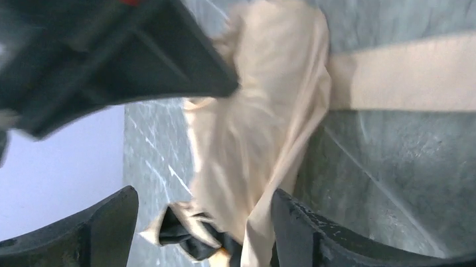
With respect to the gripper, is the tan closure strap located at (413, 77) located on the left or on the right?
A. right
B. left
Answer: A
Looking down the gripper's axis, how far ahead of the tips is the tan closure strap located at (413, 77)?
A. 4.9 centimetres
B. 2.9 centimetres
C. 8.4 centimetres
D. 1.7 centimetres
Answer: B
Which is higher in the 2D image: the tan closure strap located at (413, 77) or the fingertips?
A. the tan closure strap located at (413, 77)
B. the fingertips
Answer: A
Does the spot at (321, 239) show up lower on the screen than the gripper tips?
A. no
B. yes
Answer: B
